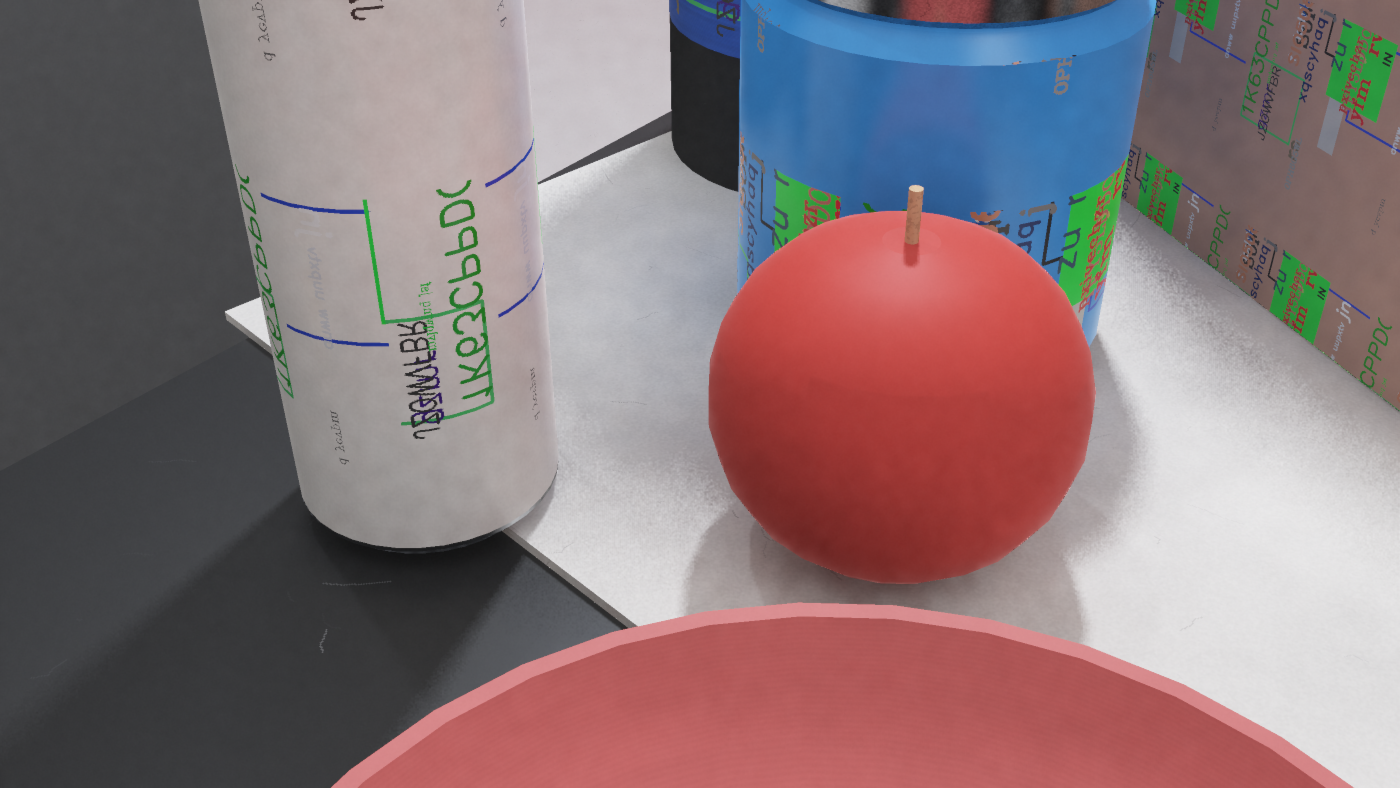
Prompt: I need to know: is the surface at [918, 570] over 50 cm from the camera?
[1] No [2] Yes
Response: 1

Prompt: Which of the surface at [577, 131] and the surface at [339, 146] is at the greater distance from the camera?
[1] the surface at [339, 146] [2] the surface at [577, 131]
Response: 2

Prompt: how far behind the surface at [382, 374], depth-wise, is the surface at [641, 280]?
[1] 25 cm [2] 12 cm [3] 5 cm
Response: 2

Prompt: Assess if the surface at [575, 318] is at a larger distance from the camera than the surface at [949, 471].
[1] Yes [2] No
Response: 1

Prompt: Distance, the surface at [382, 374] to the surface at [339, 146]?
[1] 4 cm [2] 2 cm
Response: 1

